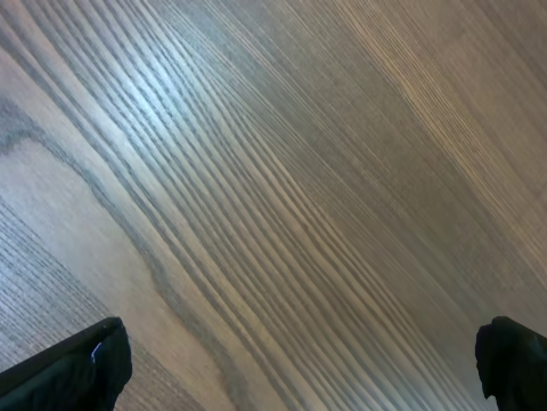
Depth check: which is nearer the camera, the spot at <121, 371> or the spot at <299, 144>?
The spot at <121, 371>

